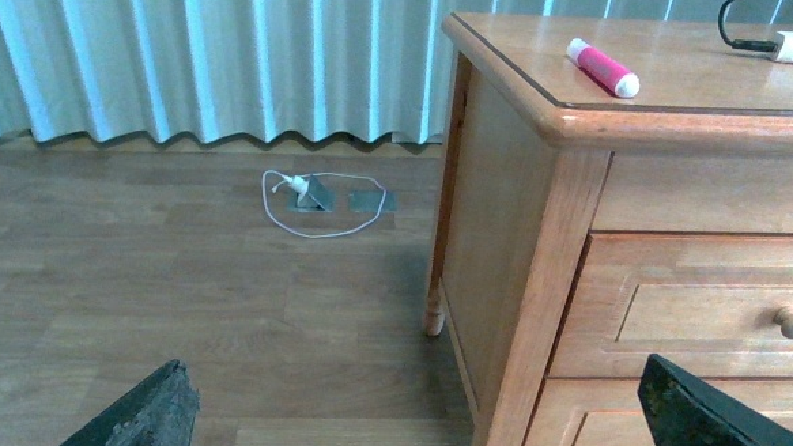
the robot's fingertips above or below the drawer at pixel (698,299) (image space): Below
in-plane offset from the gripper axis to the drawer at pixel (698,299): Right: 26.8cm; down: 16.6cm
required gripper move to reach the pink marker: Right: 16.6cm; up: 0.4cm; forward: 31.2cm
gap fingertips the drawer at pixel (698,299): 42.7cm
